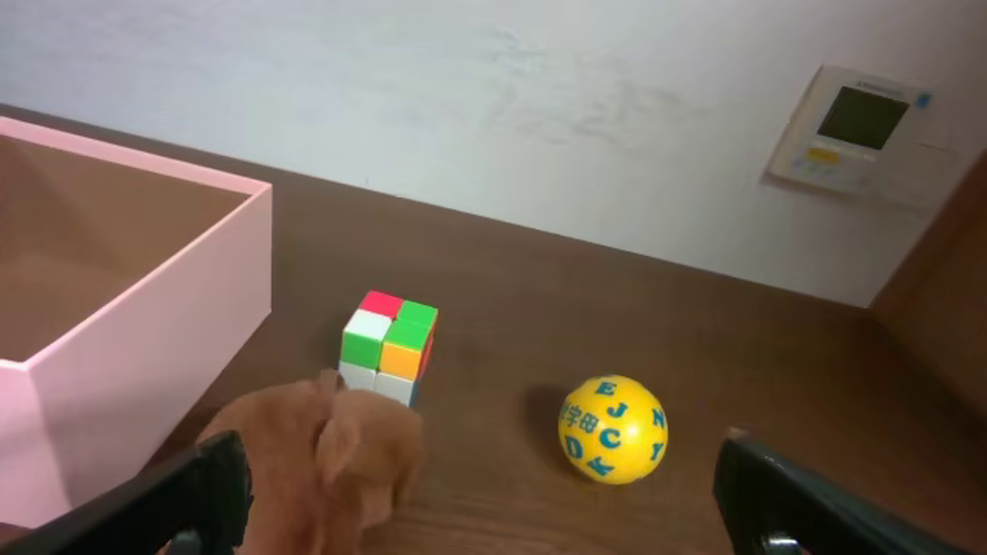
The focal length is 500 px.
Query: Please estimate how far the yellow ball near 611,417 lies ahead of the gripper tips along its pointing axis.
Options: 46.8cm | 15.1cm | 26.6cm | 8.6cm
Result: 15.1cm
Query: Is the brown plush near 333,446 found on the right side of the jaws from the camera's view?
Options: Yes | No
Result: No
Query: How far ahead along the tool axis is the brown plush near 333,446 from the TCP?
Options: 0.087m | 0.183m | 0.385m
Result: 0.087m
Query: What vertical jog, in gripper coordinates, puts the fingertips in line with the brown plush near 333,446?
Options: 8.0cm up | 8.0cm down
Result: 8.0cm down
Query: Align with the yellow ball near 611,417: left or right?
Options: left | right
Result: right
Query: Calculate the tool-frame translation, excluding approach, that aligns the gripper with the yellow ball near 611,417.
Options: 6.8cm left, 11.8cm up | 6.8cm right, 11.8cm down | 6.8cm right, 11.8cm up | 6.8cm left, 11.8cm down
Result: 6.8cm right, 11.8cm down
